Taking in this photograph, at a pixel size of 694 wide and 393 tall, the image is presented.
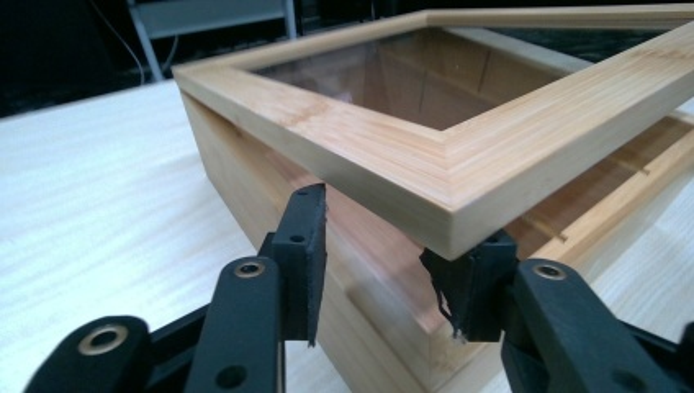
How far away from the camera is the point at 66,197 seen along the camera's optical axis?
0.266m

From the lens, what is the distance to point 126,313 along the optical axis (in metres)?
0.194

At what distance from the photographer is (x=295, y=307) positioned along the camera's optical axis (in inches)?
3.11

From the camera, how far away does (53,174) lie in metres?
0.288

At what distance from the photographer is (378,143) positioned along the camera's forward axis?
0.090 metres

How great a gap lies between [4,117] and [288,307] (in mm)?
2283

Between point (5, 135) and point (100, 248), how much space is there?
21.5 centimetres

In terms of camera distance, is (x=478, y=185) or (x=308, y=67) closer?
(x=478, y=185)

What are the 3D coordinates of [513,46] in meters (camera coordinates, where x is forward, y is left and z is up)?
(0.265, -0.125, 0.113)

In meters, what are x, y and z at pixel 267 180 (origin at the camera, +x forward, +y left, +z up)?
(0.163, 0.037, 0.007)

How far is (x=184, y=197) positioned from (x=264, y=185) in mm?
135

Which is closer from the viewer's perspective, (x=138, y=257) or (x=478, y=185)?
(x=478, y=185)

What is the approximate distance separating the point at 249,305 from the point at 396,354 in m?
0.054

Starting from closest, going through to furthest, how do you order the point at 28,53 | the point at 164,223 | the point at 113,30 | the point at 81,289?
the point at 81,289 → the point at 164,223 → the point at 28,53 → the point at 113,30

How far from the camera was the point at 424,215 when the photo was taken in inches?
2.84

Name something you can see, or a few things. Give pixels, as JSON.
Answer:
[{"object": "box wall", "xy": [238, 180]}]

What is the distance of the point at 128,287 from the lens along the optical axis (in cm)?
20.6

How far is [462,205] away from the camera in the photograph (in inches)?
2.65
